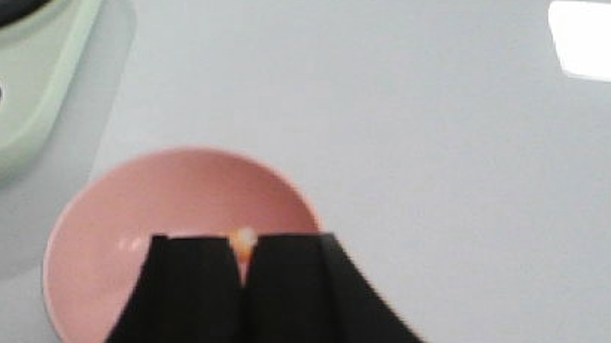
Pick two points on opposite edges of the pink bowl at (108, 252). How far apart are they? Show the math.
Actual size ≈ 12.7 cm
Edges: (45, 296), (269, 168)
Size in the image = √((269 − 45)² + (296 − 168)²) = 258 px
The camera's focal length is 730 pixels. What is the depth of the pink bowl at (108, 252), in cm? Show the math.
Distance from the camera = focal length × actual size ÷ size in the image = 730 × 12.7 ÷ 258 = 35.9 cm
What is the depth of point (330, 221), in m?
0.432
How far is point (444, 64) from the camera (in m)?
0.523
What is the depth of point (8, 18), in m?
0.458
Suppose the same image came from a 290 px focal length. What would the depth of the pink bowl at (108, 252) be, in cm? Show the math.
Distance from the camera = focal length × actual size ÷ size in the image = 290 × 12.7 ÷ 258 = 14.3 cm
